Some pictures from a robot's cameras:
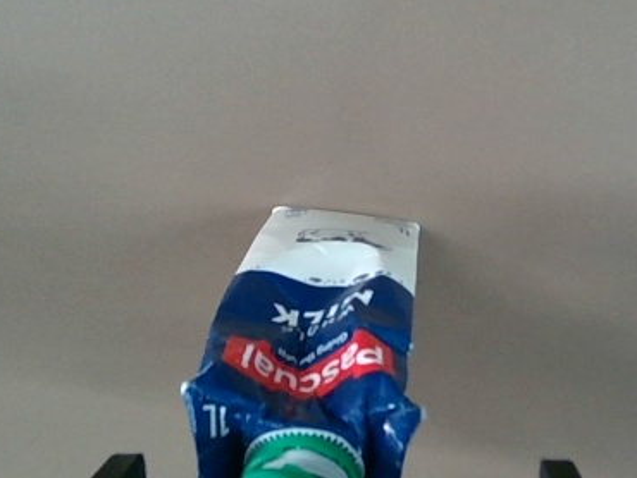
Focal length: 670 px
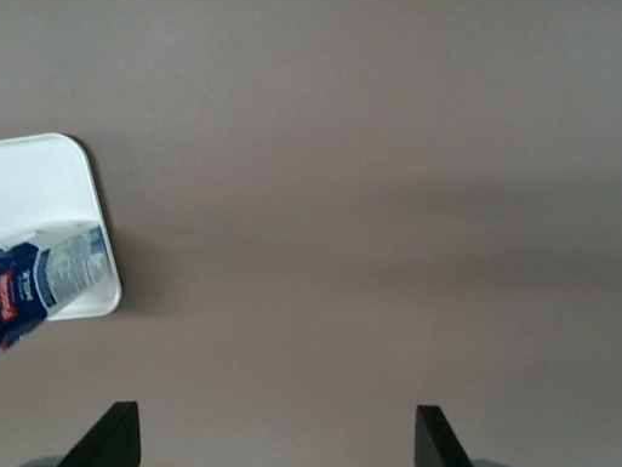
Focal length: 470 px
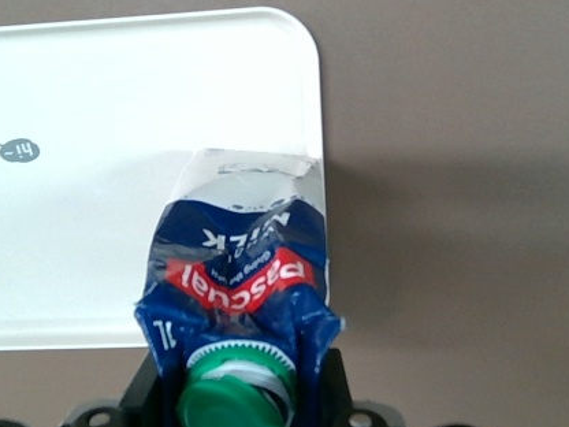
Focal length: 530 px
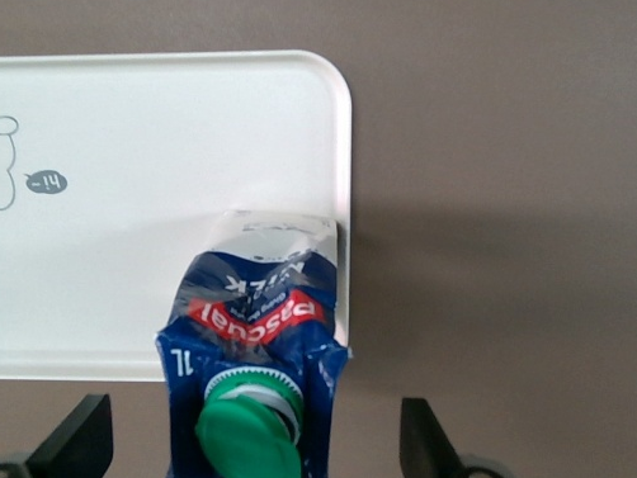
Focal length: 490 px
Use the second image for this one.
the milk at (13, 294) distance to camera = 16.4 inches
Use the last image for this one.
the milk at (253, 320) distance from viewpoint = 6.5 inches
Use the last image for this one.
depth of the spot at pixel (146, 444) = 14.6 inches
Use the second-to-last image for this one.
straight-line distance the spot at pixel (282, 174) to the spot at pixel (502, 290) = 7.9 inches
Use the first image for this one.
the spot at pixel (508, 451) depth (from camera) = 14.6 inches
